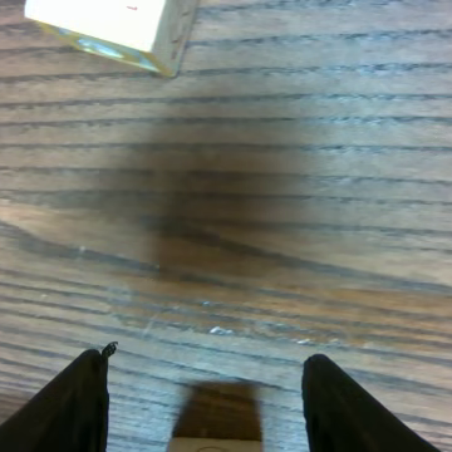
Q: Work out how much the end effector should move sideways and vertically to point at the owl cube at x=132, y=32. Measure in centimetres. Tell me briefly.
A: Correction is 1.8 cm to the left and 7.2 cm up.
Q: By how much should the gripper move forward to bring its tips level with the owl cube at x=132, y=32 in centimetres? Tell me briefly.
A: 2.2 cm more.
